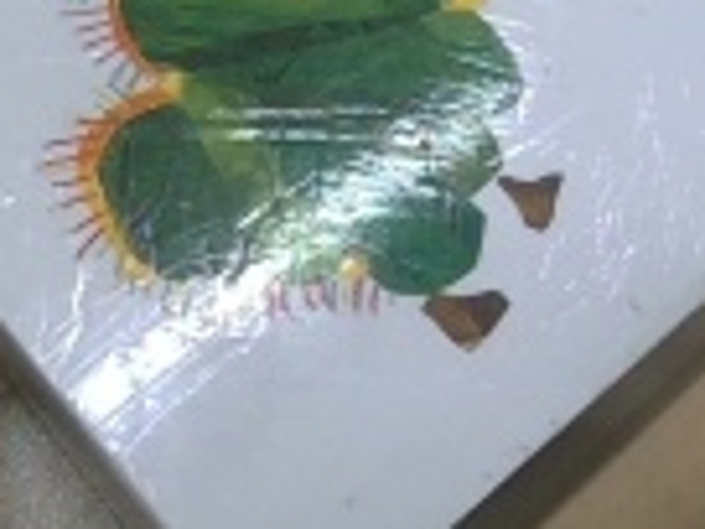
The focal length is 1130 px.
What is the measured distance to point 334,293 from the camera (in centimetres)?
9.6

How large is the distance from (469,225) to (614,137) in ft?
0.061

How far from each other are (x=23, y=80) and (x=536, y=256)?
0.049m

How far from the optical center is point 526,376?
9.6 cm

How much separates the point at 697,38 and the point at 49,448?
0.249 feet

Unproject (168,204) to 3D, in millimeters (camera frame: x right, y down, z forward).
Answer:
(-16, -5, 98)

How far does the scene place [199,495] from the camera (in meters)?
0.087

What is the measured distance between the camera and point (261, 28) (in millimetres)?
108

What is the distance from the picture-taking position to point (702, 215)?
0.107m

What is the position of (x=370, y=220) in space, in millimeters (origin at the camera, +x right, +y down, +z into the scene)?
(1, -4, 100)

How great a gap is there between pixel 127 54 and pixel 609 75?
4.7cm

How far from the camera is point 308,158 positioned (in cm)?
10.2

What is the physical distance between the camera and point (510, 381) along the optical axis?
96 millimetres

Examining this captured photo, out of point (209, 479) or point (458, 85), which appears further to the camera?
point (458, 85)

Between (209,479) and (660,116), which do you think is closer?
(209,479)

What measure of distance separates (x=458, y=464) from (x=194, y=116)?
0.039 metres

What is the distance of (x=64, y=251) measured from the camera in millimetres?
94

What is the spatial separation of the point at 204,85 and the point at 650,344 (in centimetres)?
4.6

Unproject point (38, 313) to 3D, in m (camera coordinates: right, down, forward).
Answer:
(-0.026, 0.004, 0.092)

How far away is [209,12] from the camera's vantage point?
107 millimetres
